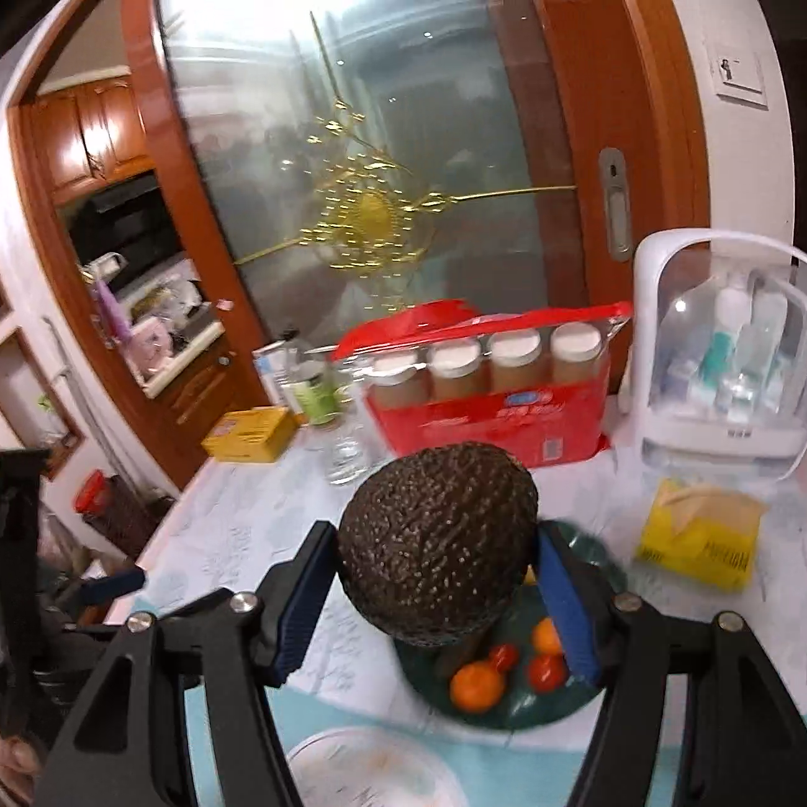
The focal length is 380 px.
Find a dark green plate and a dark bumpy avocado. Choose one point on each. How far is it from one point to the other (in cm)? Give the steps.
Dark green plate: pixel (520, 707), depth ≈ 26.9 cm
Dark bumpy avocado: pixel (437, 536), depth ≈ 9.6 cm
Gap in the image plane ≈ 23.9 cm
Depth gap = 26.9 - 9.6 = 17.3 cm
Distance = √(gap in the image plane² + depth gap²) = √(23.9² + 17.3²) = 29.5 cm
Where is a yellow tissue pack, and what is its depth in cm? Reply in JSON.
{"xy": [699, 531], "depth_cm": 29.7}
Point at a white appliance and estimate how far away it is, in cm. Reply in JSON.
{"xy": [741, 320], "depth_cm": 32.7}
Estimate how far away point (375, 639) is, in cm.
36.4
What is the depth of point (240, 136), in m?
0.43
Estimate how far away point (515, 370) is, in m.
0.39
